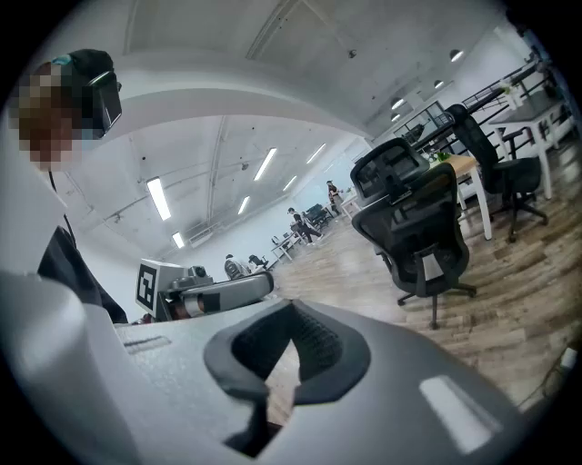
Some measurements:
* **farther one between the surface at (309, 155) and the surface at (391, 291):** the surface at (309, 155)
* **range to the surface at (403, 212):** 0.49 m
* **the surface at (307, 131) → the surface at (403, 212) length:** 5.72 m
